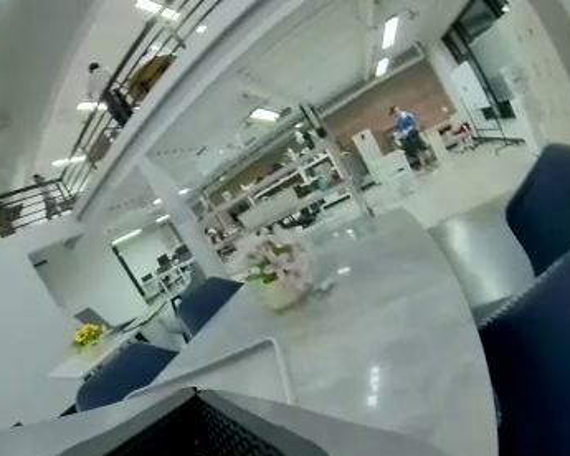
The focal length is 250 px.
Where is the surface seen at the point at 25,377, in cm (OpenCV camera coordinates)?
(-247.5, 146.2, 128.2)

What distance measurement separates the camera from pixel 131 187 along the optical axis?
3929 millimetres

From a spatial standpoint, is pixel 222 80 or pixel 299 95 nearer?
pixel 222 80

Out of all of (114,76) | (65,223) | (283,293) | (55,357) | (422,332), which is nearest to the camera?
(422,332)

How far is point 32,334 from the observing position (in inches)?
60.88

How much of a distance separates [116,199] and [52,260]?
1937 millimetres

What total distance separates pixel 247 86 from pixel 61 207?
4.120m

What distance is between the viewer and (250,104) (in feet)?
14.281

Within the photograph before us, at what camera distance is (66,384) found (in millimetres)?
1660

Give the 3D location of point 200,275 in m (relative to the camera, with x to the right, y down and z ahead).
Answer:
(-0.687, 0.388, 1.965)

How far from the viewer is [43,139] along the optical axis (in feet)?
12.828

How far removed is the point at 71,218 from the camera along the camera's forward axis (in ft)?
11.867

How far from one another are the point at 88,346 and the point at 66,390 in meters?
1.879

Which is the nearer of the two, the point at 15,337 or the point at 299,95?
the point at 15,337

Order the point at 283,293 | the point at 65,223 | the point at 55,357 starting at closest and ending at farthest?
the point at 283,293
the point at 55,357
the point at 65,223

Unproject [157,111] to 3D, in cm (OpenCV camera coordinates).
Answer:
(-145.0, -150.2, 271.3)

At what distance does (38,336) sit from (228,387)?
286.3cm

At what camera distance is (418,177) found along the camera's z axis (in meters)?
5.047

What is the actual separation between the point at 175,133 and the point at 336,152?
2.154 metres

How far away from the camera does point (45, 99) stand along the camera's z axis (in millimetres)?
3019

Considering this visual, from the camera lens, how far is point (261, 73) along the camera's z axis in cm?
348.2

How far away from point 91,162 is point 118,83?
1479 mm

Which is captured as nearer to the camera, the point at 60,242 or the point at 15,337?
the point at 15,337
